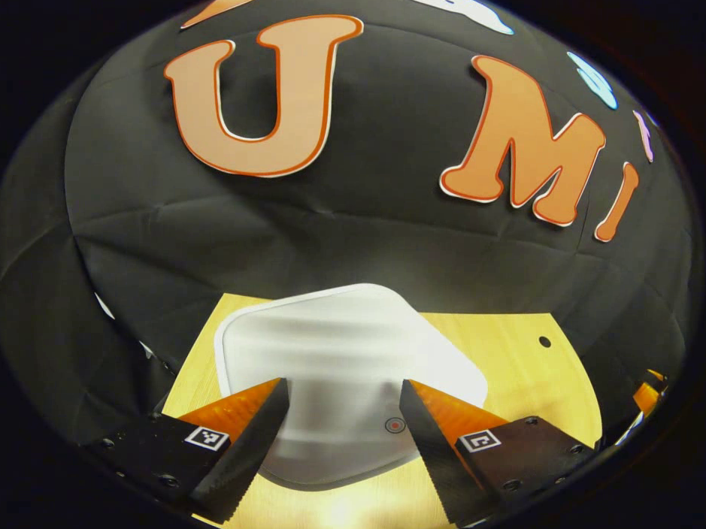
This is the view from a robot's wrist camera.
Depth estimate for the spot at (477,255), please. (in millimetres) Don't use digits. Four hundred seventy-three millimetres
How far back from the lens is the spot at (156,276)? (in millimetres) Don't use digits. Four hundred fifty-nine millimetres
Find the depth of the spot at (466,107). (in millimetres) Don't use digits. Two hundred fifty-three millimetres
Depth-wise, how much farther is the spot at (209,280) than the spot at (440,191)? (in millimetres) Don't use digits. One hundred sixty millimetres
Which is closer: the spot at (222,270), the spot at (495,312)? The spot at (222,270)
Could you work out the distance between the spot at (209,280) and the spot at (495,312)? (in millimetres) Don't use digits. Eight hundred twenty-five millimetres
